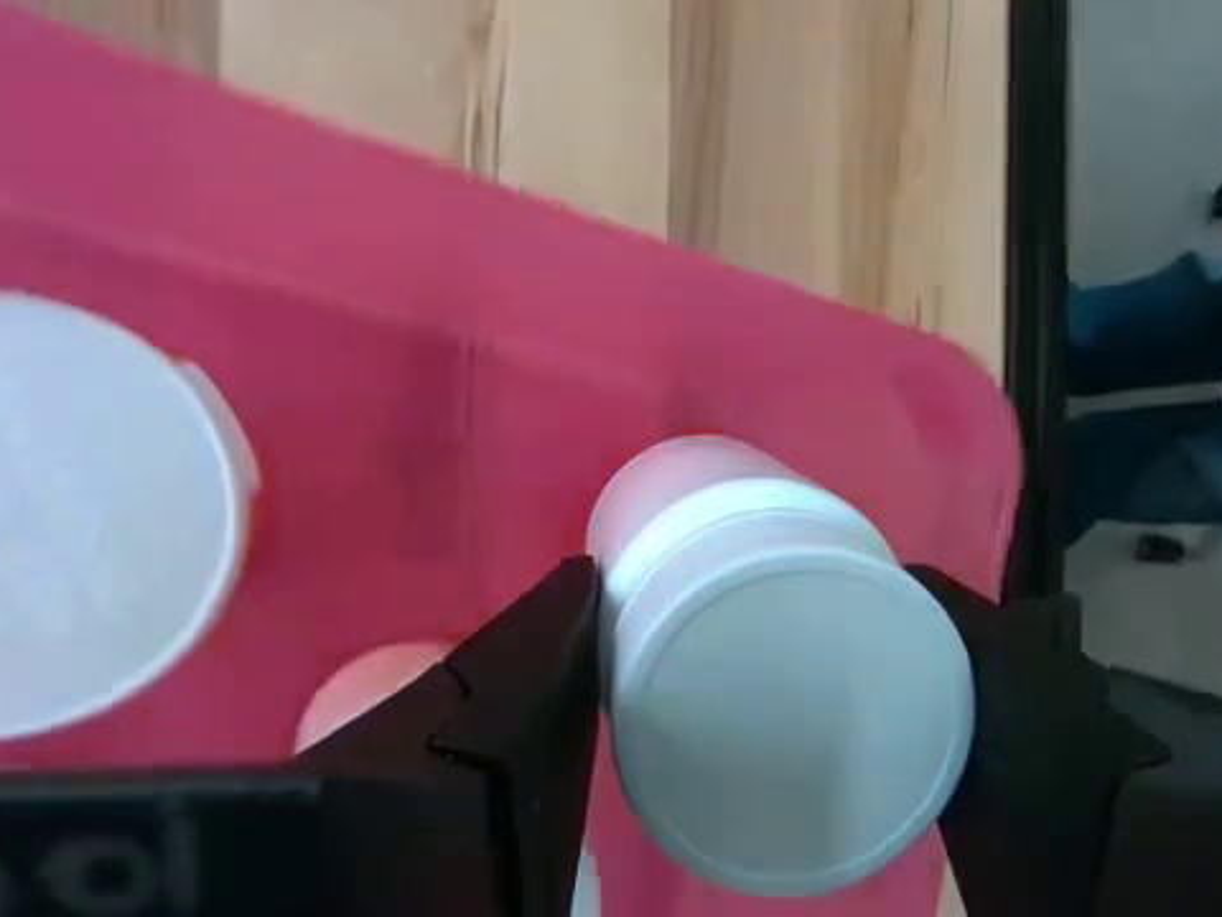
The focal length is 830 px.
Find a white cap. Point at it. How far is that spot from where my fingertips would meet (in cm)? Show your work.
Where the fingertips would meet: at (764, 611), depth ≈ 11.0 cm
White cap: at (62, 475), depth ≈ 8.5 cm
Forward = object depth - fingertip depth = 8.5 - 11.0 = -2.5 cm
Right of the fingertips ≈ -7.6 cm
Down from the fingertips ≈ -1.8 cm
Distance = √(forward² + right² + down²) = √((-2.5)² + (-7.6)² + (-1.8)²) = 8.2 cm
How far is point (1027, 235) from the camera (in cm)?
21.8
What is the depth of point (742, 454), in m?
0.123
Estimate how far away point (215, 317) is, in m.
0.150
